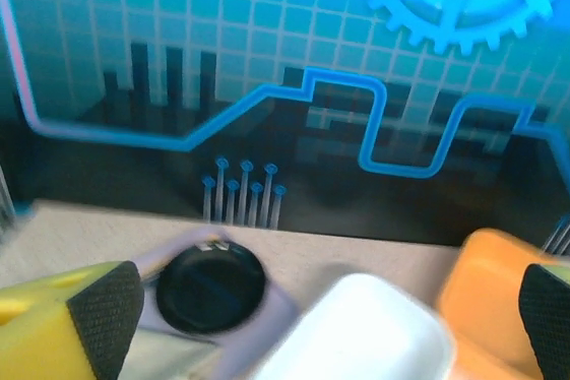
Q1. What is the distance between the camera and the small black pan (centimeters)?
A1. 53.5 cm

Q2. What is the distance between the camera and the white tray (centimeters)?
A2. 52.6 cm

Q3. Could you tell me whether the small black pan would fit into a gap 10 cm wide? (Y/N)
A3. N

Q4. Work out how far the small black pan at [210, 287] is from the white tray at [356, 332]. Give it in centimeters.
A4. 20.5 cm

